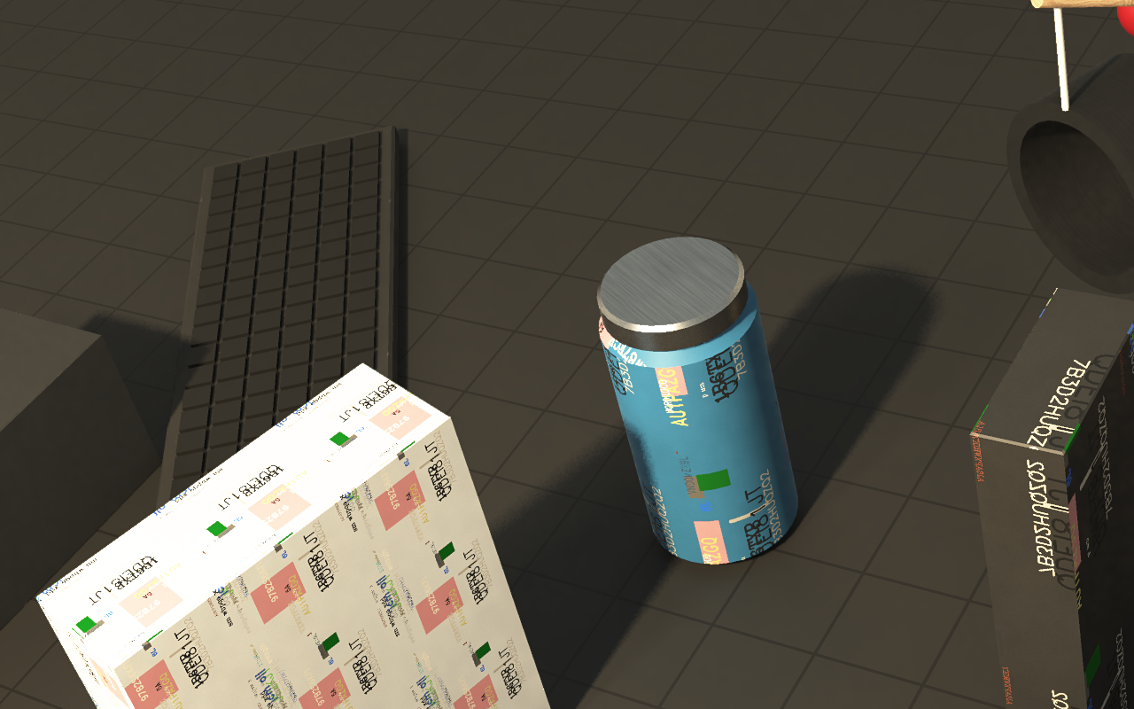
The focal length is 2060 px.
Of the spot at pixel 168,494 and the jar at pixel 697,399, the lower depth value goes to the jar at pixel 697,399.
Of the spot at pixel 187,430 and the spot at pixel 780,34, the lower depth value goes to the spot at pixel 187,430.
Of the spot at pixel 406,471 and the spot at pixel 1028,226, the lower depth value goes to the spot at pixel 406,471.
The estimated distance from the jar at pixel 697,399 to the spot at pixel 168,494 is 0.332 m.
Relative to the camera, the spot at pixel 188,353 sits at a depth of 1.195 m.
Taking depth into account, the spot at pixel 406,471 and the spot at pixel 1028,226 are 0.473 m apart.
